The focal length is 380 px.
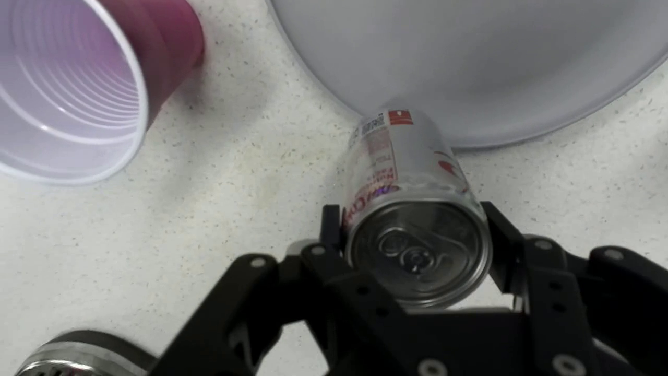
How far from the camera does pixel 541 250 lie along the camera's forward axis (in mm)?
117

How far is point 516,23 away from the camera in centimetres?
23.3

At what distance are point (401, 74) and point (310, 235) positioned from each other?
15.2 cm

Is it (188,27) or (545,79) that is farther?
(545,79)

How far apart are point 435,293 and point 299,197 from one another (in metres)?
0.171

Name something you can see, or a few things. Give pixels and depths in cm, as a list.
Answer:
- gray plate [469, 68]: 24.8 cm
- counter [183, 234]: 33.0 cm

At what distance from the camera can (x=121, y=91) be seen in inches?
8.99

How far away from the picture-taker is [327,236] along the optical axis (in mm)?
141

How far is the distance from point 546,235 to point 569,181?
5.1cm

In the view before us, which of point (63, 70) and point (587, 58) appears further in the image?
point (587, 58)

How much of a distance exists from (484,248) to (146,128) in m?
0.140

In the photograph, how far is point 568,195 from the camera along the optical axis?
0.297 metres

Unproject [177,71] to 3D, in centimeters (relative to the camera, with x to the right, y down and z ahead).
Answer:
(-8.4, -5.9, 20.0)

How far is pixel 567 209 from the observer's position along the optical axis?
0.304 meters

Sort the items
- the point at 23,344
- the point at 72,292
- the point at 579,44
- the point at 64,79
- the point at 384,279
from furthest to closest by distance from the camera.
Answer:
the point at 23,344 → the point at 72,292 → the point at 579,44 → the point at 64,79 → the point at 384,279

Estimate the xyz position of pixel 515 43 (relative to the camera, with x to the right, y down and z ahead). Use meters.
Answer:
(0.111, -0.088, 0.239)

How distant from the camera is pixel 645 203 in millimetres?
298

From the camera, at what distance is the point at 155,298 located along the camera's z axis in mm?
372
